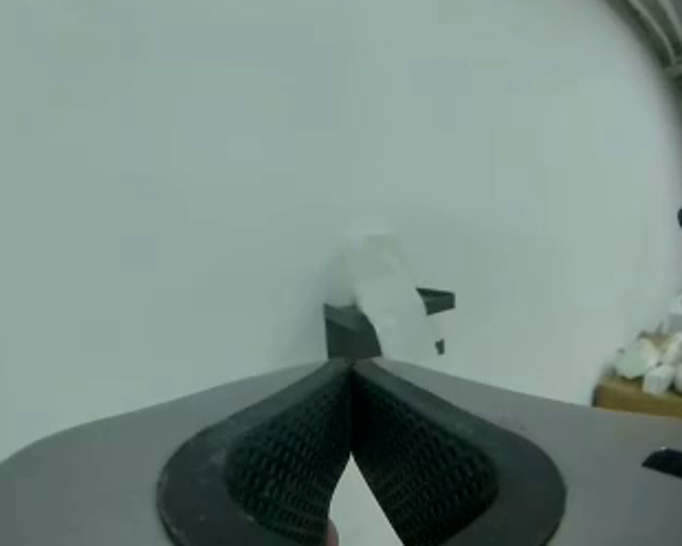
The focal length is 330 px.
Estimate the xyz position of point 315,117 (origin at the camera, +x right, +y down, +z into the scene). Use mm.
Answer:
(-37, -222, 441)

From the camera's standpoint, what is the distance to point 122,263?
1.110 feet

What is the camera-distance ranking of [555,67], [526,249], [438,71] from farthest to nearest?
[555,67], [526,249], [438,71]

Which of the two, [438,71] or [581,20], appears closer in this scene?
[438,71]

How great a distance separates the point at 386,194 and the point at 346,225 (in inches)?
3.49

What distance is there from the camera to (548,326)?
0.73m

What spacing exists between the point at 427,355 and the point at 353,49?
19.14 inches

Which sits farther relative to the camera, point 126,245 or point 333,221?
point 333,221

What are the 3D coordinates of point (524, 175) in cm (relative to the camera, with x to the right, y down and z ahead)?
(42.7, -21.2, 68.6)

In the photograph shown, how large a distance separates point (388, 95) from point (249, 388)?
1.753 feet

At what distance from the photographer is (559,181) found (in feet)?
2.50

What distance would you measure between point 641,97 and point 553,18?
1.10 meters

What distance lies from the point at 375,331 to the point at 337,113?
1.038ft

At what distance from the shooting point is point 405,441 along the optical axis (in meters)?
0.09

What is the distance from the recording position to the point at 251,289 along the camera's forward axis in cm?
41.3

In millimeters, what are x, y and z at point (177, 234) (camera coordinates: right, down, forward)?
(-193, -40, 366)

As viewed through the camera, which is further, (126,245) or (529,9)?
(529,9)

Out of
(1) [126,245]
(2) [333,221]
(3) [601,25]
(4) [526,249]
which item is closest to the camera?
(1) [126,245]

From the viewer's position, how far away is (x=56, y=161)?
0.29 metres

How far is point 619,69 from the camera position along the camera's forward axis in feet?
3.80

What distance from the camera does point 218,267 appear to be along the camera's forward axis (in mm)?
392

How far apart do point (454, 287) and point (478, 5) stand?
0.70 m

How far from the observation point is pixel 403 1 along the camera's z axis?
1.685 ft
